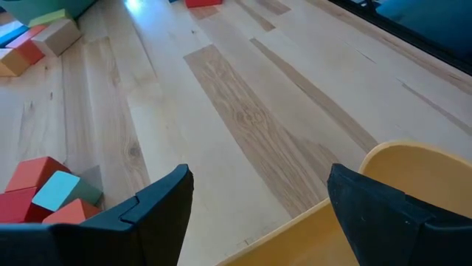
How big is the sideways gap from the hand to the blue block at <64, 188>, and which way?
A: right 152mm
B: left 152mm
B
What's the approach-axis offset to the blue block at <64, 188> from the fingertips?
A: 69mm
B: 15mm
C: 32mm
A
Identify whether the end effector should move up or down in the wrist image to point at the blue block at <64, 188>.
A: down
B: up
A
